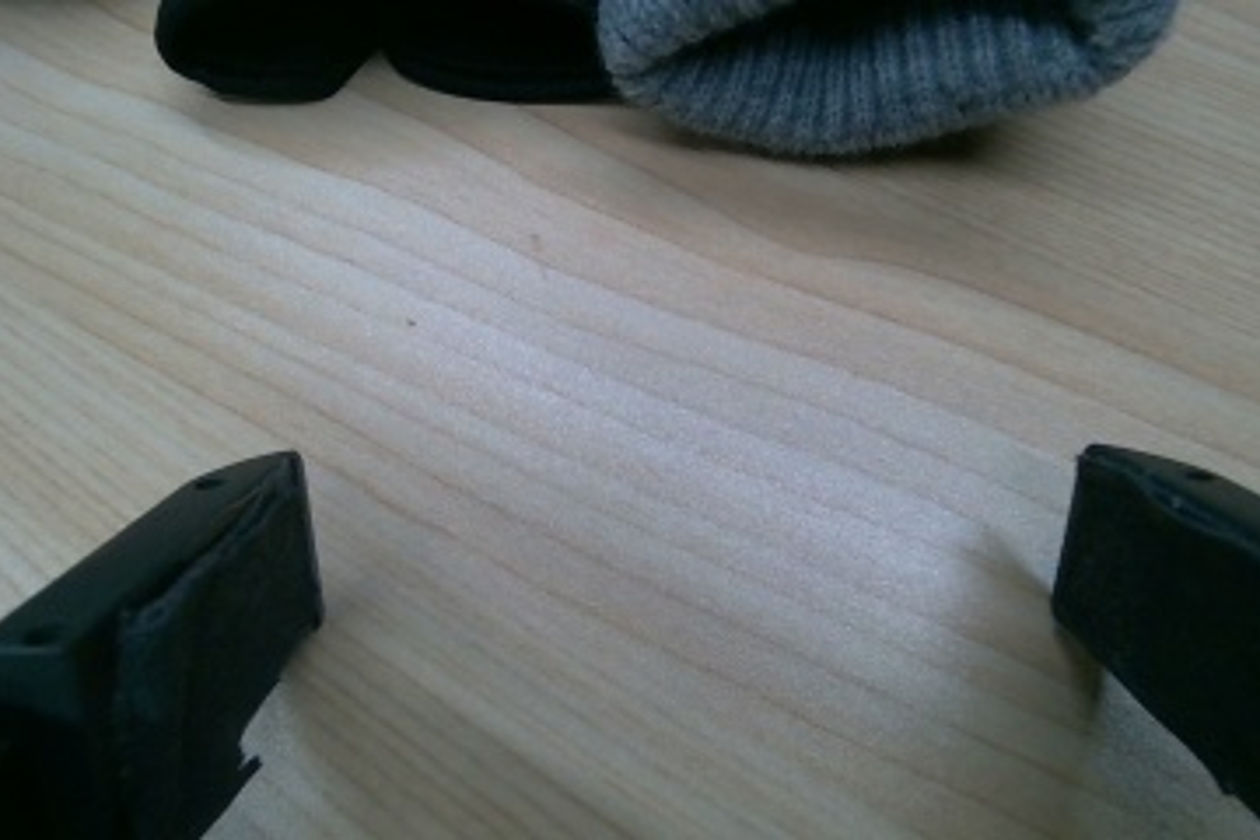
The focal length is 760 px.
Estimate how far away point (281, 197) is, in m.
0.129
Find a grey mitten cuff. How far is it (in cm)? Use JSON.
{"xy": [799, 78], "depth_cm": 12.0}
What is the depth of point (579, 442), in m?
0.108
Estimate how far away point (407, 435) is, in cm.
10.9
